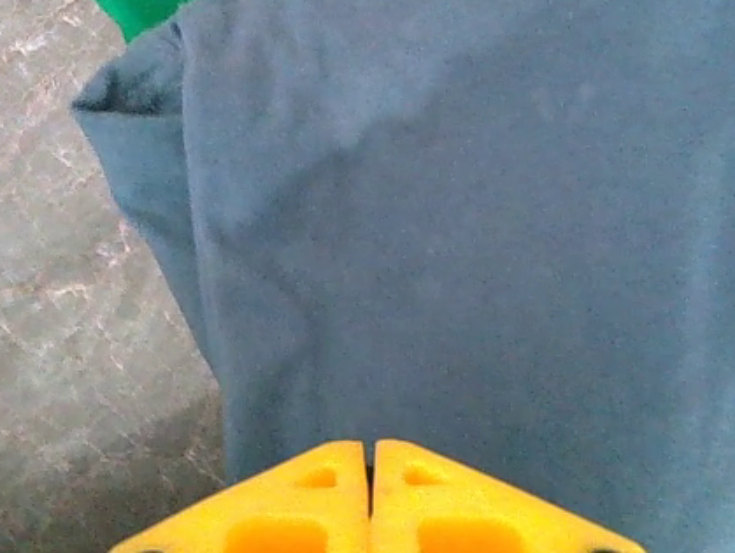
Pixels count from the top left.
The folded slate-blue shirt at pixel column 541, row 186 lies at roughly 14.3 cm from the camera.
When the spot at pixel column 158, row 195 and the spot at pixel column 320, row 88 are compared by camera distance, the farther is the spot at pixel column 158, row 195.
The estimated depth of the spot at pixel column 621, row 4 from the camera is 13.7 cm.
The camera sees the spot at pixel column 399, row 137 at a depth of 14.6 cm.
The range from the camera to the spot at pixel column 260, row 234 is 15.3 cm.
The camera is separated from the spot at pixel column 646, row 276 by 14.1 cm.
